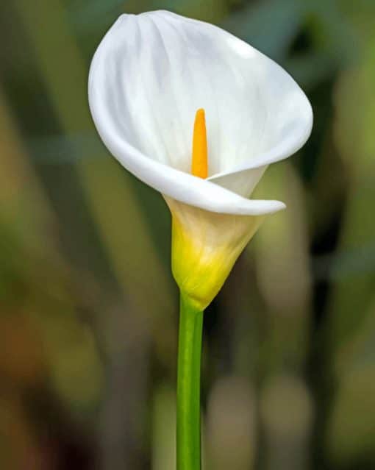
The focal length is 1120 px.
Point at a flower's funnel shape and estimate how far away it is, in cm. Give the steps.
Pixel: (162, 130)
Edge pixels: (157, 11), (232, 265)
Apparent size = √((232 - 157)² + (265 - 11)²) = 265 px
Real size ≈ 12.9 cm
Distance from the camera = focal length · real size / apparent size = 1120 · 12.9 / 265 = 54.5 cm
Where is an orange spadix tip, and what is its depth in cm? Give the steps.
Pixel: (199, 146)
Edge pixels: (199, 177), (201, 108)
Apparent size = √((201 - 199)² + (177 - 108)²) = 69 px
Real size ≈ 3.4 cm
Distance from the camera = focal length · real size / apparent size = 1120 · 3.4 / 69 = 55.2 cm
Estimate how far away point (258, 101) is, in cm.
56.0
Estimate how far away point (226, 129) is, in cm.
57.6
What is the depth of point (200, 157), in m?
0.54
